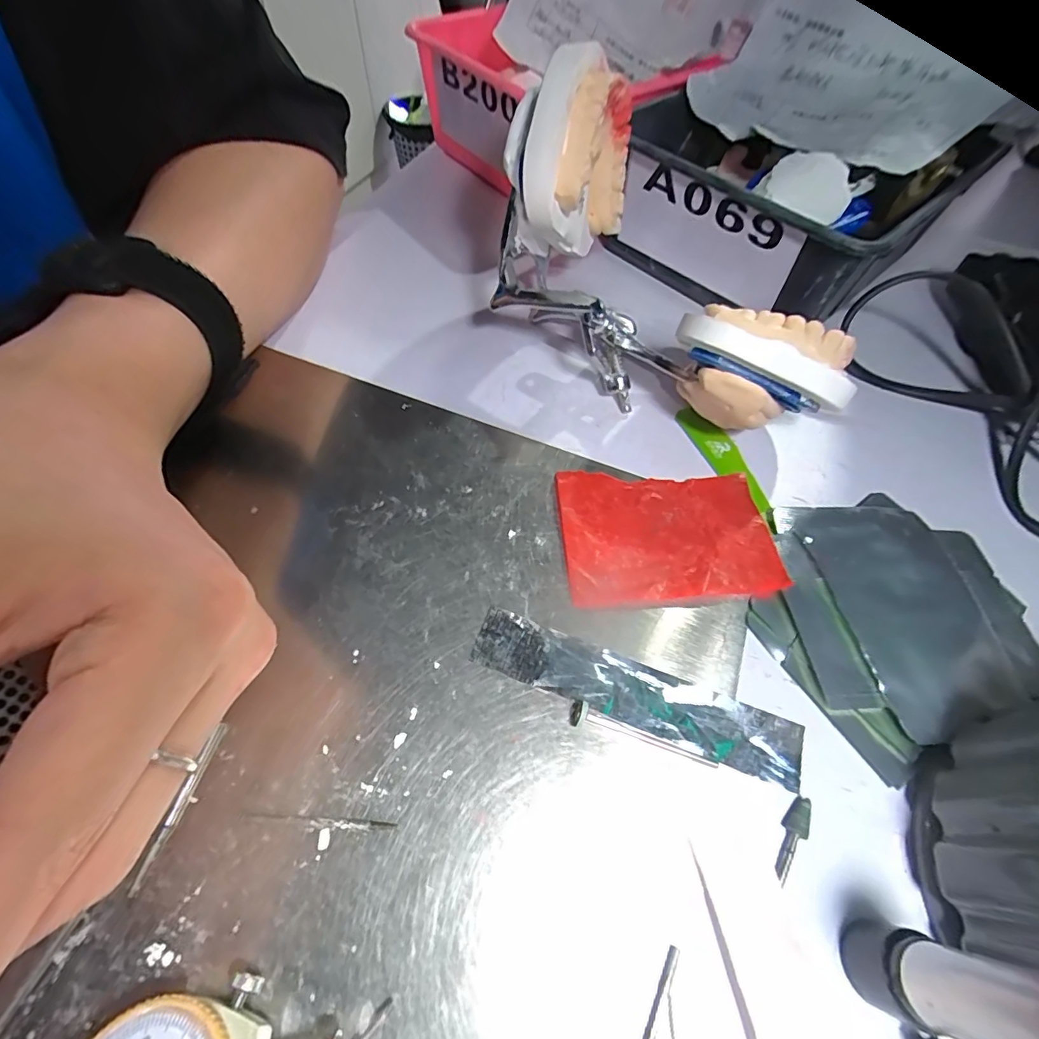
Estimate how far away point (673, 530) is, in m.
0.19
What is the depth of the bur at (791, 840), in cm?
14.3
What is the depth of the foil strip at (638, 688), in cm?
16.5
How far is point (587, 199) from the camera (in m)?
0.17
